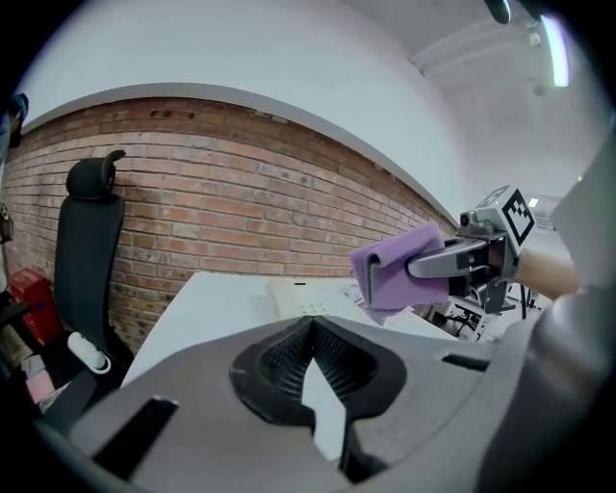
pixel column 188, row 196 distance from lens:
0.444 m
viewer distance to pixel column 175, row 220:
0.437 m
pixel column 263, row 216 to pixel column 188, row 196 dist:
0.309 m
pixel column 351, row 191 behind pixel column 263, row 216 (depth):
0.156 m
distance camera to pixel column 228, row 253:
0.547 m
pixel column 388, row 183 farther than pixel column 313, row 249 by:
0.141 m
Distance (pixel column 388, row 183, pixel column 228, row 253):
0.996 m
